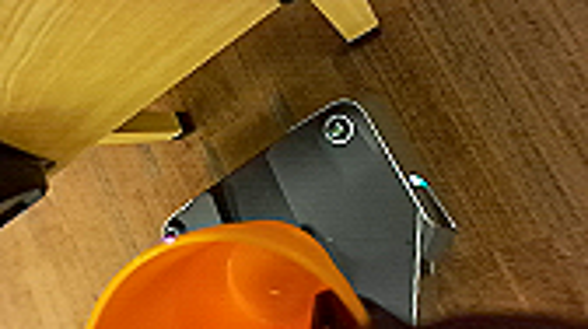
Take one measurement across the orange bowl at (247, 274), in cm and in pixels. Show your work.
True size ≈ 9.0 cm
Edge pixels: (117, 274), (341, 274)
Apparent size = 341 - 117 = 224 px
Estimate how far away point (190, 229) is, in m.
0.798
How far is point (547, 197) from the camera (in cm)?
68.4
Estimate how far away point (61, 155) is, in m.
0.320
